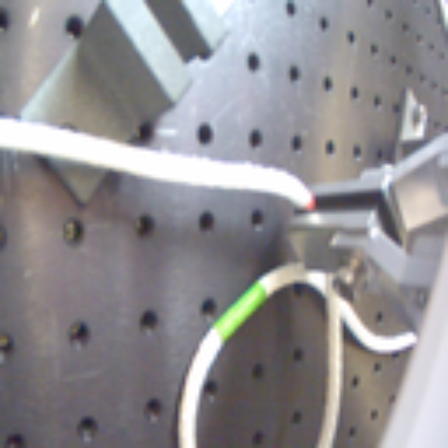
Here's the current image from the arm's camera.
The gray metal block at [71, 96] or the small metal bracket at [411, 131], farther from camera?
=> The small metal bracket is deeper.
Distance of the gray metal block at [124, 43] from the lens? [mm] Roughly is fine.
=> Roughly 89 millimetres from the viewpoint.
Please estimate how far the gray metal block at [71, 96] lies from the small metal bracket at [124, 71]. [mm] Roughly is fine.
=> That's roughly 18 millimetres.
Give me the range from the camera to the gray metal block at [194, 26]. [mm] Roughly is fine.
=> About 98 millimetres.
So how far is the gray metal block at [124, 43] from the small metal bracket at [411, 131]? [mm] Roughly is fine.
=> Straight line: 203 millimetres.
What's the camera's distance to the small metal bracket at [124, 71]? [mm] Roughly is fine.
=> Somewhere near 97 millimetres.
